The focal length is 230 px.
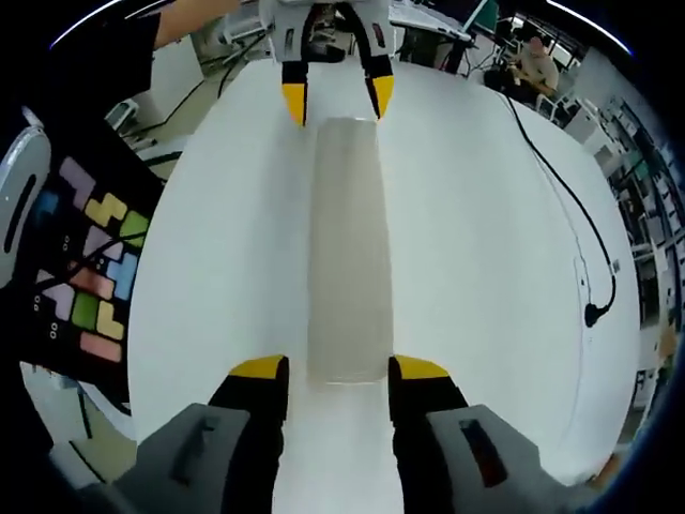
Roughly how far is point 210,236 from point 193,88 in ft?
8.39

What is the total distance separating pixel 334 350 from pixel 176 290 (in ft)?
0.51

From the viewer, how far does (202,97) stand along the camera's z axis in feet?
4.66

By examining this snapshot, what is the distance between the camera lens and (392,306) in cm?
17.3

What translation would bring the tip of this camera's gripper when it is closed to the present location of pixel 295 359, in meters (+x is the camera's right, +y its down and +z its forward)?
(-0.044, 0.023, 0.030)

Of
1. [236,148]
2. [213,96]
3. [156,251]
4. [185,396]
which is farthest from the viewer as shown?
[213,96]

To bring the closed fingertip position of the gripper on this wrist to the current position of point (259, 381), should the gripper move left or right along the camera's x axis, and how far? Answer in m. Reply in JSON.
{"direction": "left", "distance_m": 0.045}

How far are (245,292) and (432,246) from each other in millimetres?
167

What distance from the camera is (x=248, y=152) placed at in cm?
22.6

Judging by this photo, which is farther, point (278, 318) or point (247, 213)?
point (247, 213)

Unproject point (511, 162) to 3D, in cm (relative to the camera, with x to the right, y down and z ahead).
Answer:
(25.7, -14.1, 24.3)

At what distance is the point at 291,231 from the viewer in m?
0.19

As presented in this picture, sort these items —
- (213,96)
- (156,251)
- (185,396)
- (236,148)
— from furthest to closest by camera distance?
(213,96) → (236,148) → (156,251) → (185,396)

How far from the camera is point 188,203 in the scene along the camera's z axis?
202 mm

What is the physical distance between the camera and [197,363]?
15.1cm

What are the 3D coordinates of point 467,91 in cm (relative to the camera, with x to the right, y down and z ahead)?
(26.0, -33.6, 31.2)

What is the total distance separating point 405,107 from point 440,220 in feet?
0.62

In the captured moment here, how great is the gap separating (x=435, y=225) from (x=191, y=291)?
235 millimetres

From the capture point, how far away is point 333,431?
13.8cm

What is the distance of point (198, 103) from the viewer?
1391 millimetres

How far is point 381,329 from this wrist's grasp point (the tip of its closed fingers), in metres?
0.04

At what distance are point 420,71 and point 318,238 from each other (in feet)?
1.41

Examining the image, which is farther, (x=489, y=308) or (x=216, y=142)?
(x=216, y=142)

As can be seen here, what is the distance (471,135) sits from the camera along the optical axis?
25.4 cm

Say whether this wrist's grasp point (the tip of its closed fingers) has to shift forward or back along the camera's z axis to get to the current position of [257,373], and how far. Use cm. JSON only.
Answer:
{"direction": "back", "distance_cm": 4.1}

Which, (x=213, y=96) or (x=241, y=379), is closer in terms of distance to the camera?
(x=241, y=379)

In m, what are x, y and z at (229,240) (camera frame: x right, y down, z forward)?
(-0.100, -0.015, 0.189)
